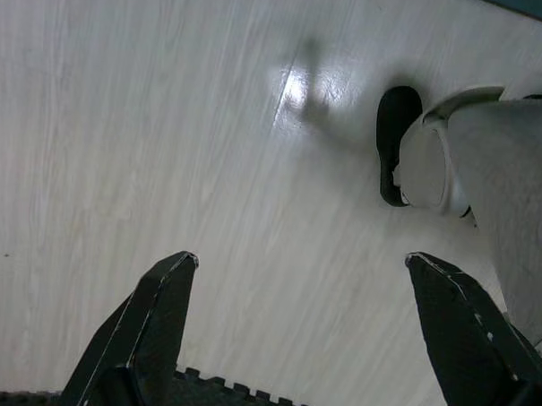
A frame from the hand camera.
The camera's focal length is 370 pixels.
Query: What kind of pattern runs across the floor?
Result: Streaky wood grain
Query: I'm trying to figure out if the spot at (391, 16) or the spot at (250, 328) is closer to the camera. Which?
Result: the spot at (391, 16)
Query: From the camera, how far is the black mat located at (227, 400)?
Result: 30.3 inches
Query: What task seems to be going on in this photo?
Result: No clear task can be seen, as the open gripper is holding nothing.
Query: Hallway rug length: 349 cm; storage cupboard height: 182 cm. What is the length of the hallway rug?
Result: 349 cm
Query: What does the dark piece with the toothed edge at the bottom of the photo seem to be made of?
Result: It seems to be made of foam or rubber.
